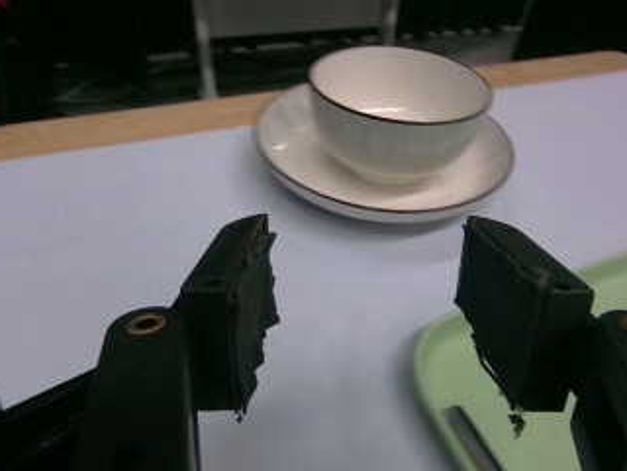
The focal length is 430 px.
Measured in 3D, the distance from point (116,116) to point (300,57) is 74.0 inches.
Measured in 3D, the distance from point (145,220) to point (126,120) is 6.9 inches.
Measured in 3D, the distance from point (398,299) to point (236,389) is 6.5 inches.
In the comparison between point (185,134) and point (398,299), the closer to the camera is point (398,299).
The camera is separated from point (145,220) by 10.8 inches.
